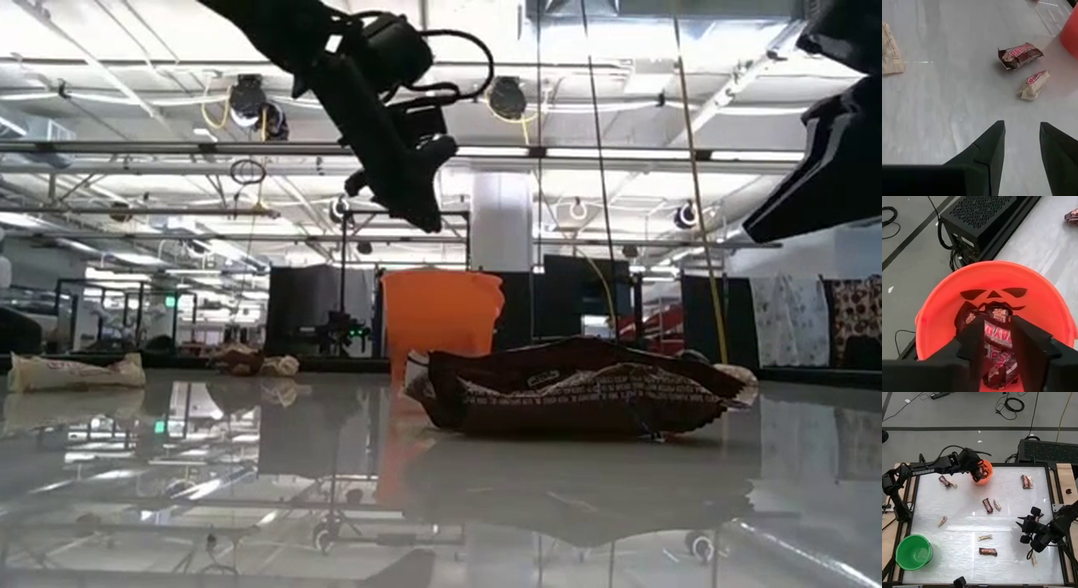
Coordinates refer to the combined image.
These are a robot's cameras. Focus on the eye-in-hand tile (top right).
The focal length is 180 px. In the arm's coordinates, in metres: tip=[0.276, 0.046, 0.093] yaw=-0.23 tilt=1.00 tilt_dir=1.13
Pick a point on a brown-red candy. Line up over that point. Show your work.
Brown-red candy: pixel (1019, 55)
Spot straight below the gripper: (985, 168)
Offset right in the picture: about 0.035 m
Offset up in the picture: about 0.160 m
Picture right, in the arm's axes = (cos(yaw), sin(yaw)) = (cos(-0.23), sin(-0.23)) = (0.974, -0.228)
Picture up, in the arm's axes = (-sin(yaw), cos(yaw)) = (0.228, 0.974)
Move = offset right * picture right + offset up * picture up = 0.035 * (0.974, -0.228) + 0.160 * (0.228, 0.974) = (0.071, 0.148) m
New position = tip + move = (0.276, 0.046) + (0.071, 0.148) = (0.347, 0.194) m
Distance to move = sqrt(0.071^2 + 0.148^2) = 0.164 m
Lined up before moving (within 0.02 m)? 0.164 >= 0.02, so no
